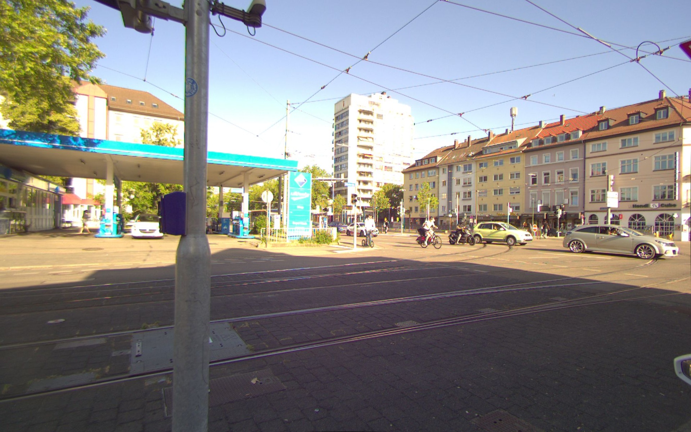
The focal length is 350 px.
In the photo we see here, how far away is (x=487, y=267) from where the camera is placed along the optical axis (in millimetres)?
10399

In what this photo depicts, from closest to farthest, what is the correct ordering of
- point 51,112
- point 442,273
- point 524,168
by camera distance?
point 442,273, point 51,112, point 524,168

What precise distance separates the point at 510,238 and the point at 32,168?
3551 centimetres

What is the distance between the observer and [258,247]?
16.7 meters

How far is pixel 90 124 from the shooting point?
48200 millimetres

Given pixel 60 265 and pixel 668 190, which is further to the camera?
pixel 668 190

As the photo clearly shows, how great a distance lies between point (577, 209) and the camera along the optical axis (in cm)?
5495

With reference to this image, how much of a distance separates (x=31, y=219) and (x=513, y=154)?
67.7 metres

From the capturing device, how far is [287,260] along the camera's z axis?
11972mm

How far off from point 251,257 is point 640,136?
188 feet

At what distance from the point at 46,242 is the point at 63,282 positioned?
36.5ft

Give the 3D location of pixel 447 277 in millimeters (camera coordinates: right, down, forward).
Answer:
(2384, 1343, 8466)

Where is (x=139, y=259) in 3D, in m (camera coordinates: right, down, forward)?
(-7.49, 1.41, 12.70)

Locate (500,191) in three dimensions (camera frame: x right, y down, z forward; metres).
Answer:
(28.95, -5.01, 67.52)

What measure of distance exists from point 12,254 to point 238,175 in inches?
705

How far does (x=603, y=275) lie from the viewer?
9306mm

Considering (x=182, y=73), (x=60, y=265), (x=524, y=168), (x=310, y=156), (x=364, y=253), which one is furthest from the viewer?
(x=524, y=168)

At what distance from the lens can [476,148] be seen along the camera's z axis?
2926 inches

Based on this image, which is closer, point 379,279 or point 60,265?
point 379,279

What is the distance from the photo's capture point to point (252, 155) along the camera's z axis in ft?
74.5

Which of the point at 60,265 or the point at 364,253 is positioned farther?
the point at 364,253

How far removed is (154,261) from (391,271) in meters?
8.13

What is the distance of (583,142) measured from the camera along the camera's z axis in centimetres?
5491
